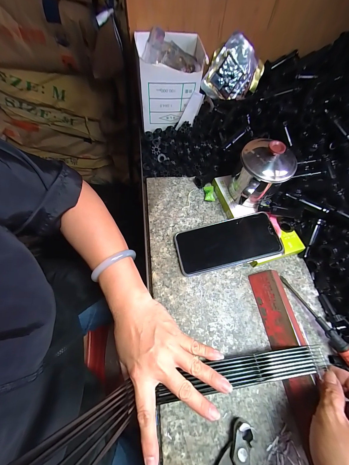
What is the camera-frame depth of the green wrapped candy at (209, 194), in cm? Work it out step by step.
Opposite edges: (210, 185), (210, 201)
True size parallel to the image plane ≈ 3.1 cm
Size in the image = 201 - 185 = 16 px
Focal length ≈ 190 px
Depth = focal length × true size / size in the image = 190 × 3.1 / 16 = 36.8 cm
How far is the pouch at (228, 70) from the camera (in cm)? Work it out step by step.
Opposite edges: (242, 33), (212, 99)
True size parallel to the image plane ≈ 15.1 cm
Size in the image = √((242 - 212)² + (99 - 33)²) = 72 px
Depth = focal length × true size / size in the image = 190 × 15.1 / 72 = 39.8 cm
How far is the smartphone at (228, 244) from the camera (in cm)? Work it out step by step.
Opposite edges: (177, 257), (277, 233)
True size parallel to the image plane ≈ 16.4 cm
Size in the image = √((277 - 177)² + (257 - 233)²) = 103 px
Depth = focal length × true size / size in the image = 190 × 16.4 / 103 = 30.3 cm
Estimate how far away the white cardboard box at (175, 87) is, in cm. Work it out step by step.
Opposite edges: (165, 32), (164, 129)
True size parallel to the image plane ≈ 19.7 cm
Size in the image = √((165 - 164)² + (129 - 32)²) = 97 px
Depth = focal length × true size / size in the image = 190 × 19.7 / 97 = 38.6 cm
